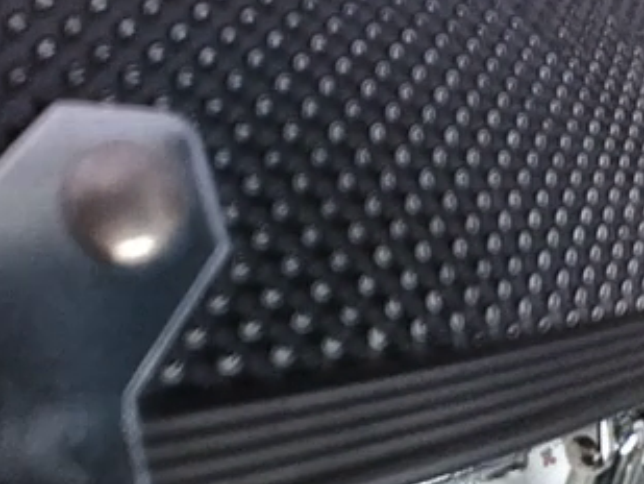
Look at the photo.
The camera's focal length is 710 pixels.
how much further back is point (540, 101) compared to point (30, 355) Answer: 0.025 m.
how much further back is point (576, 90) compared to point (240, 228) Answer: 0.020 m.
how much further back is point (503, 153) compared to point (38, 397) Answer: 0.021 m.
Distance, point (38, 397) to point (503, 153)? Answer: 0.034 m.
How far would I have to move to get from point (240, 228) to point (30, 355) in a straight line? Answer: 0.012 m.
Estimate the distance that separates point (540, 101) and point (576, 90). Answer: 0.005 m.
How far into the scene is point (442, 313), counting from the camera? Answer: 0.040 m.
